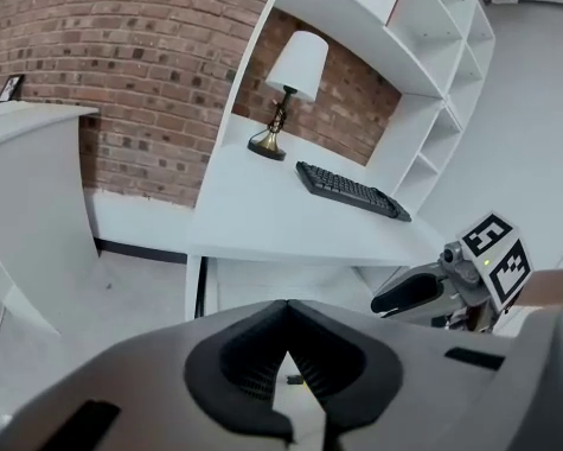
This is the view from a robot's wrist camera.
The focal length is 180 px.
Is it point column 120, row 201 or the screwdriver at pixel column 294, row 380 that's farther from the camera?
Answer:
point column 120, row 201
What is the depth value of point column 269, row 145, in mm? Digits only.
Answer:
528
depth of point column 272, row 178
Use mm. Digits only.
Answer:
378
